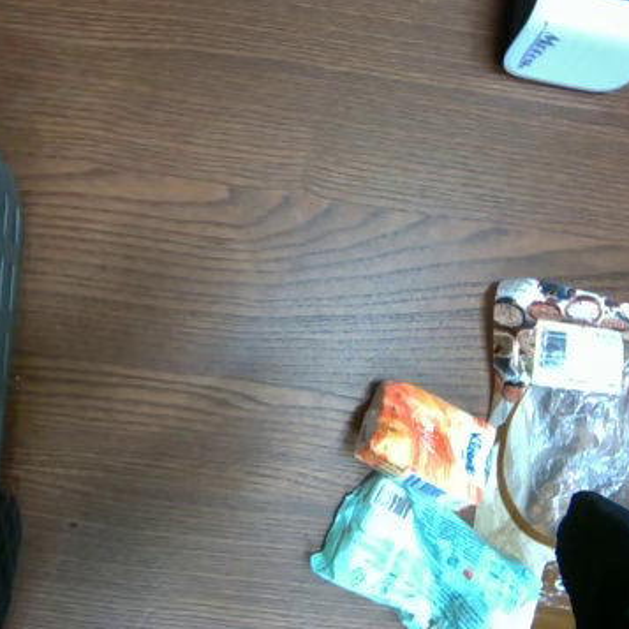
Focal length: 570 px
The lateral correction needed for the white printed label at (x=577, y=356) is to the right.
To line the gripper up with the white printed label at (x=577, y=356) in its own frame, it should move 176 millimeters to the right and 102 millimeters down.
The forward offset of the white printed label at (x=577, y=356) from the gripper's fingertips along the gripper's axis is 225 millimeters.
